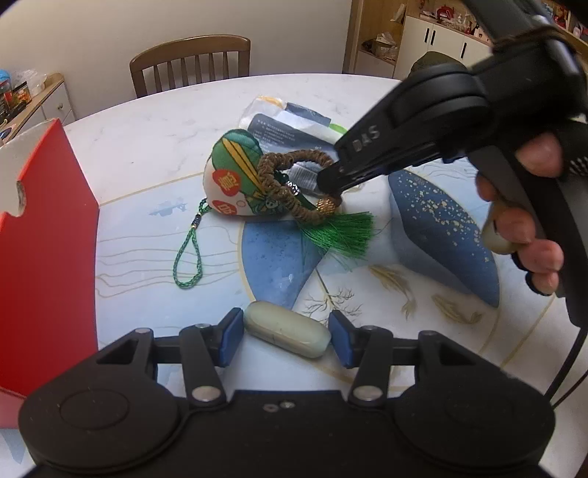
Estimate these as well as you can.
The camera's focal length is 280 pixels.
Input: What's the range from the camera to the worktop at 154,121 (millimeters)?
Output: about 333 millimeters
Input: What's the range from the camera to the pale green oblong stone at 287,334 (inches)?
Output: about 5.9 inches
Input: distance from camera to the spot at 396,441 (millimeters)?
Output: about 44 millimeters
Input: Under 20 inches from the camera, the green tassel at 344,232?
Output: yes
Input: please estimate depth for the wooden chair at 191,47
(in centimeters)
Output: about 72.8 centimeters
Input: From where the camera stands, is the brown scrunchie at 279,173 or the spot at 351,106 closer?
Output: the brown scrunchie at 279,173
